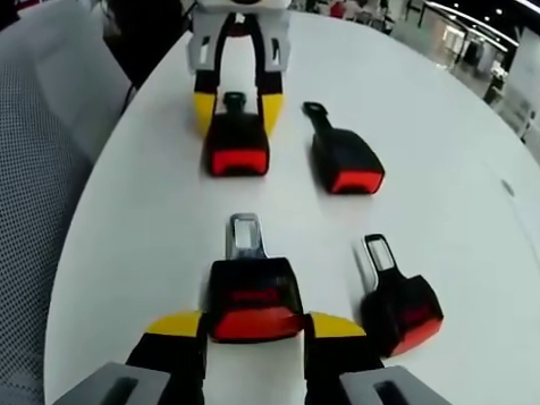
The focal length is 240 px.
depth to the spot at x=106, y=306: 12 centimeters
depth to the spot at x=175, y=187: 20 centimeters
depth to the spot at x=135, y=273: 14 centimeters
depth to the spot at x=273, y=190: 20 centimeters
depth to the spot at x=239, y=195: 20 centimeters
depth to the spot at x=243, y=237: 17 centimeters
